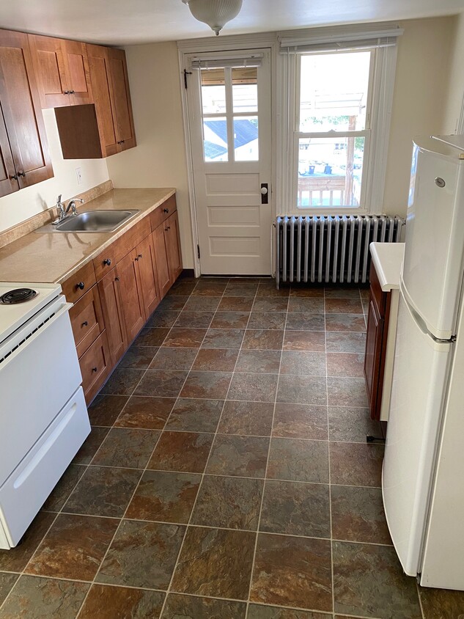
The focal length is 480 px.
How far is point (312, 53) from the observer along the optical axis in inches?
153

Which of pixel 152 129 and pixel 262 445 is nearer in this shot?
pixel 262 445

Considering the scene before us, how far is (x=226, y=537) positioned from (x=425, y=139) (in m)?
1.74

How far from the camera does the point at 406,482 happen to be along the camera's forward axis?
1.74 meters

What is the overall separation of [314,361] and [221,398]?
0.75 m

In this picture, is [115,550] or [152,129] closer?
[115,550]

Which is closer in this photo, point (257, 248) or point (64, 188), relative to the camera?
point (64, 188)

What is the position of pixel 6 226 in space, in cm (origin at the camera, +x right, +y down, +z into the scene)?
(-143, -53, 304)

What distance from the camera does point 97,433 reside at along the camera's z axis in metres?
2.72

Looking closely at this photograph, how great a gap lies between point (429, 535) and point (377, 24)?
3.60 metres

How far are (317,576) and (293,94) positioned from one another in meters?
3.60

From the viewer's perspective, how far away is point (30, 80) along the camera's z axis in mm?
2707

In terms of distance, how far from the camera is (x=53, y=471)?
224cm

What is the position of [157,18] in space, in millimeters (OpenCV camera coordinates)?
(-424, -1646, 2713)

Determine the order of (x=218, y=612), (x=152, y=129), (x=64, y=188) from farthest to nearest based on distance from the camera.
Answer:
(x=152, y=129) > (x=64, y=188) > (x=218, y=612)

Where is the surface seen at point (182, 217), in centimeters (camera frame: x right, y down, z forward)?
(-48, -89, 464)

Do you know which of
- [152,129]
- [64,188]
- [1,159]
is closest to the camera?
[1,159]

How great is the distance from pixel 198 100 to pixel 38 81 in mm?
1707

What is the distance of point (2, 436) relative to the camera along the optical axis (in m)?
1.86

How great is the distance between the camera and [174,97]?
4215 mm

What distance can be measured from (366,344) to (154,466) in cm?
139

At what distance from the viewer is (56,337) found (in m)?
2.25

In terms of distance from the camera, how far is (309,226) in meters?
4.28
